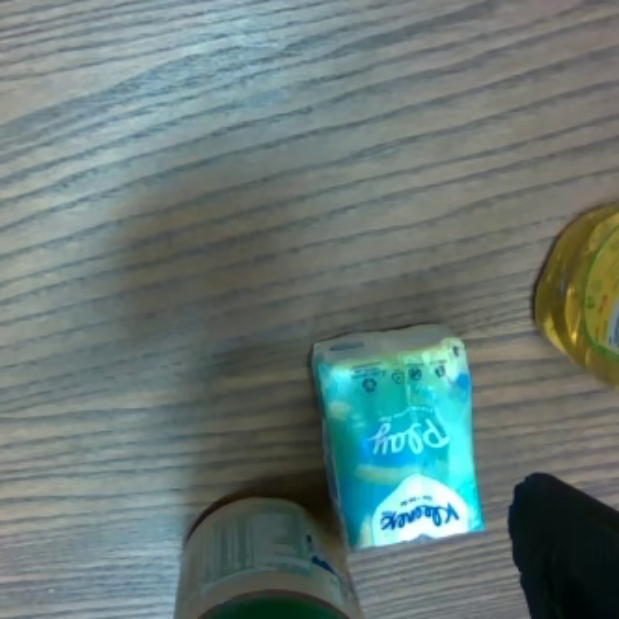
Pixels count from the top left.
Q1. Please, the length of the teal packet, in cm?
A1. 7.6 centimeters

Q2. How wide is the teal packet where the fingers would close on it, in cm?
A2. 5.0 centimeters

Q3. At what distance from the camera does the teal packet appear, in cm?
A3. 20.4 centimeters

